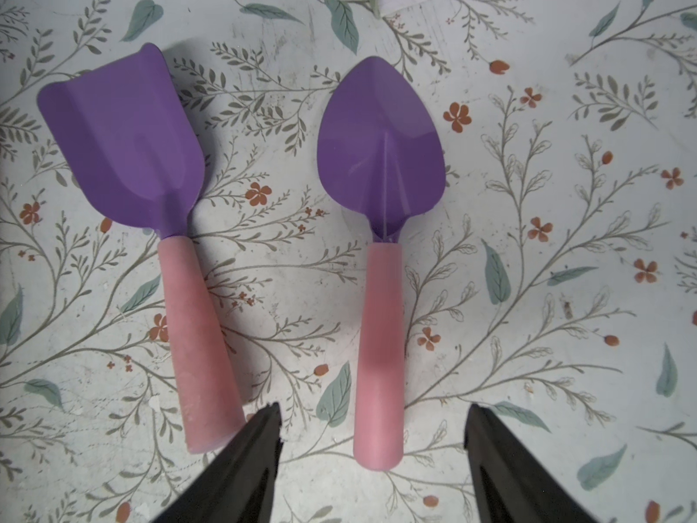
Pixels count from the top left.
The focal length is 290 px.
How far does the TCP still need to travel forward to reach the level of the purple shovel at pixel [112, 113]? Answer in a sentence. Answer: Measured along the approach axis, the fingertips are short of the purple shovel at pixel [112, 113] by 118 millimeters.
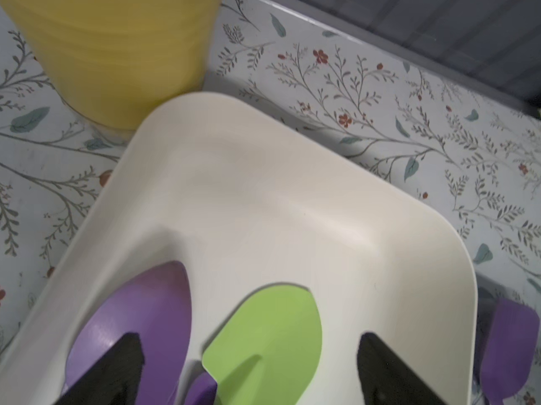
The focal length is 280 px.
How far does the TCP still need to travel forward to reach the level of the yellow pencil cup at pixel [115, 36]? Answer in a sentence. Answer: Measured along the approach axis, the fingertips are short of the yellow pencil cup at pixel [115, 36] by 68 millimeters.
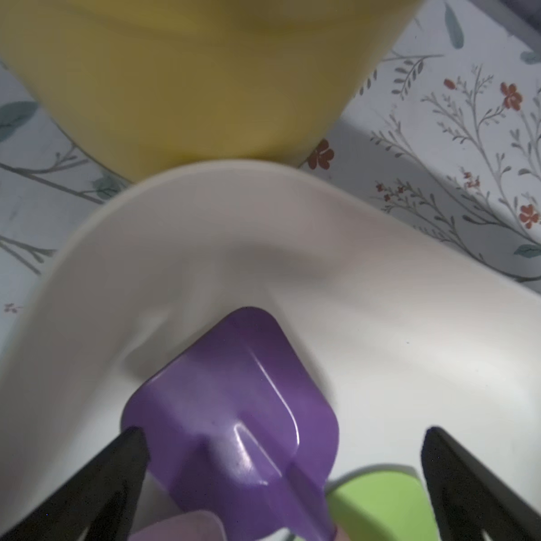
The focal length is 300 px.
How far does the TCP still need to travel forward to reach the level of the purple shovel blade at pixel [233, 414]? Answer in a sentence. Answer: Measured along the approach axis, the fingertips are short of the purple shovel blade at pixel [233, 414] by 27 millimeters.
